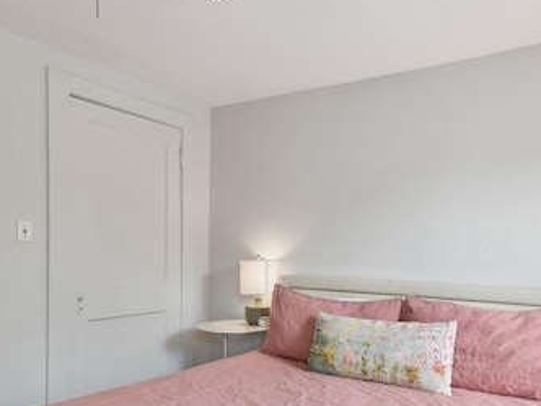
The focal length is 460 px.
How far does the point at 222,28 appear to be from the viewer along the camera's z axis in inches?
101

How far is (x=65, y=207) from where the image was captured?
299 centimetres

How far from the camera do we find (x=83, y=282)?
3.05m

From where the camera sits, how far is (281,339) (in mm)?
2620

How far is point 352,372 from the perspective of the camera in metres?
2.13

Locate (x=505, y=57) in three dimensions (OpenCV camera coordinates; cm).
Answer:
(133, -81, 250)

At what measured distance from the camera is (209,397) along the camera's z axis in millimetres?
1948

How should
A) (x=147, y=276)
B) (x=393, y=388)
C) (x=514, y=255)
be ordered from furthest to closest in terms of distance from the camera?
(x=147, y=276) → (x=514, y=255) → (x=393, y=388)

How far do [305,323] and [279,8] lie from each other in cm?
161

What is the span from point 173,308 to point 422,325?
2.07 meters

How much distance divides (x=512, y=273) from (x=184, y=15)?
215 cm

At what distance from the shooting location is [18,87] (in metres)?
2.85

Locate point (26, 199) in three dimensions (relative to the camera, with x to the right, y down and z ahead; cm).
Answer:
(-130, 0, 283)

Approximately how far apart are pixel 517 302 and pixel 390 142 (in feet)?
4.09

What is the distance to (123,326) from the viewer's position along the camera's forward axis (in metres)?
3.26

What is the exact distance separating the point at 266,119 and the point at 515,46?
179 centimetres

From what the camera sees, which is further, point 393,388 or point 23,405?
point 23,405

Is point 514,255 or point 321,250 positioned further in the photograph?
point 321,250

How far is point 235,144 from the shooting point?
12.3 feet

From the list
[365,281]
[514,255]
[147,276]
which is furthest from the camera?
[147,276]

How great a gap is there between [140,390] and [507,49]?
2536 mm

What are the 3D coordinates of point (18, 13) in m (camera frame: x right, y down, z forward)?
(-1.19, -0.90, 2.62)
